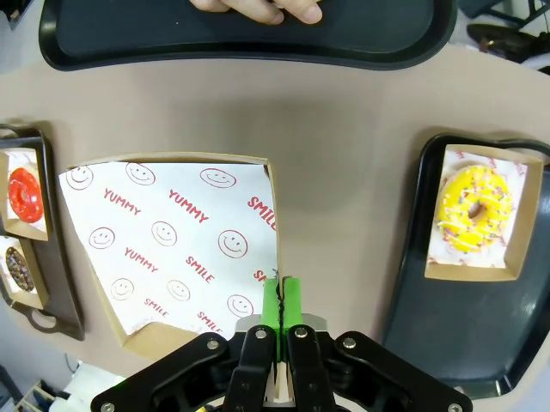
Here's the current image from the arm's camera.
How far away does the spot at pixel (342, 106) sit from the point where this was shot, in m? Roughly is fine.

0.30 m.

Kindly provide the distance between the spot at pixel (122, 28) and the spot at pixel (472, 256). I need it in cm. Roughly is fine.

50 cm.

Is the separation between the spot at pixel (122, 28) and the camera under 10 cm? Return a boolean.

False

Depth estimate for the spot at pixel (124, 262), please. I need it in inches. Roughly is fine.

6 in.

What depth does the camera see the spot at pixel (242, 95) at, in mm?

311 mm.

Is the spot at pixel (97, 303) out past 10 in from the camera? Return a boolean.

True

